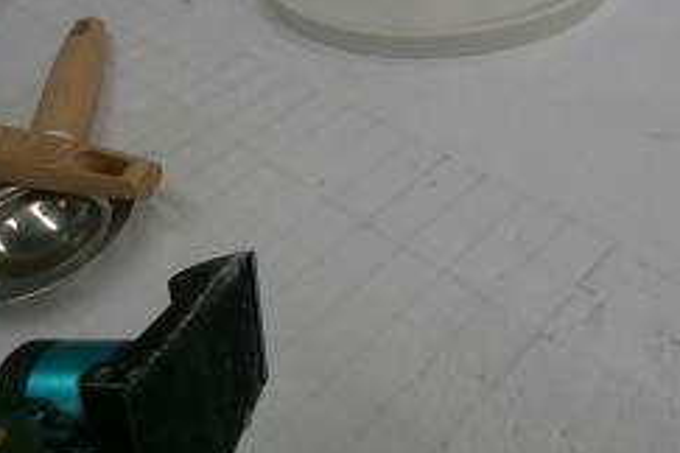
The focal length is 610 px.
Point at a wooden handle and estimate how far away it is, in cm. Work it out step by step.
Pixel: (18, 157)
Endpoints: (13, 183), (24, 128)
Size in pixels = √((24 − 13)² + (183 − 128)²) = 56 px
True size ≈ 2.1 cm
Depth = focal length × true size ÷ size in pixels = 610 × 2.1 ÷ 56 = 22.9 cm
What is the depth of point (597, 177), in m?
0.236
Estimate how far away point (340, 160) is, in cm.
25.3
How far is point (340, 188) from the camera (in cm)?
24.2
